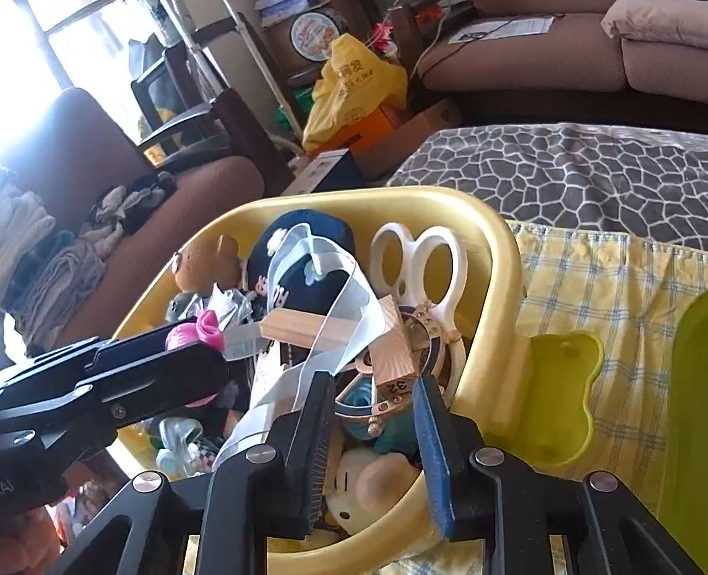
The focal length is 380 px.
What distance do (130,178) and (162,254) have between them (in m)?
0.552

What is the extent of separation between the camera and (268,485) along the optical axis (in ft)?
0.236

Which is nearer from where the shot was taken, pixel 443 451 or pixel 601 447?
pixel 443 451

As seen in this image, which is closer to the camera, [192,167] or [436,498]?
[436,498]

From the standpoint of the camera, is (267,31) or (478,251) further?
(267,31)

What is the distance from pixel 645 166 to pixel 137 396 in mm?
514

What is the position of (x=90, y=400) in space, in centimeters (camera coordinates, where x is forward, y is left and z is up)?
(8.9, 7.8, -3.3)

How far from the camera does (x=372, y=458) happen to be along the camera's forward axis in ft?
0.471

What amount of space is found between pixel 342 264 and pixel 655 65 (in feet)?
3.124

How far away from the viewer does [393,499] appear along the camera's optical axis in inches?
5.23

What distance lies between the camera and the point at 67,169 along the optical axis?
89.4 centimetres

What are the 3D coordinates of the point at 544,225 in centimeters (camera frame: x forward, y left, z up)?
(35.4, -19.6, 6.4)

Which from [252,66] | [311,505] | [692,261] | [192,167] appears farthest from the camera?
[252,66]

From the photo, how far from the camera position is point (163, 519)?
0.058 meters

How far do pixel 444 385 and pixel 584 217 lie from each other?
296 millimetres

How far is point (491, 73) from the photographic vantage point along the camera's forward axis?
860 mm

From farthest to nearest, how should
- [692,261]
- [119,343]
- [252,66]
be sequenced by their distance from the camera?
[252,66], [692,261], [119,343]

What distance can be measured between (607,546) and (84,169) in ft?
4.384

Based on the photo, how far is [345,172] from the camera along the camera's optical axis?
0.988 m

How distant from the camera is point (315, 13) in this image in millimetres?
1285

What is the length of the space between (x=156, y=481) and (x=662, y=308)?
33.9 cm

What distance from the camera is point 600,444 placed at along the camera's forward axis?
19.8cm

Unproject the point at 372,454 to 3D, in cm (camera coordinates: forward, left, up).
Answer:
(14.5, -0.7, -6.8)
